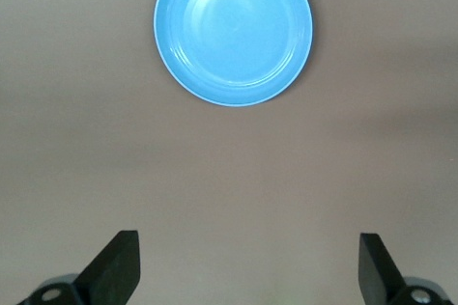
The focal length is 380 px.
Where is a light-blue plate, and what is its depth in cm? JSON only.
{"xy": [233, 18], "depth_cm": 48.0}
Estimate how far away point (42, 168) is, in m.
0.567
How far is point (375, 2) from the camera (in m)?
0.472
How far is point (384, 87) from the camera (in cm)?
50.5
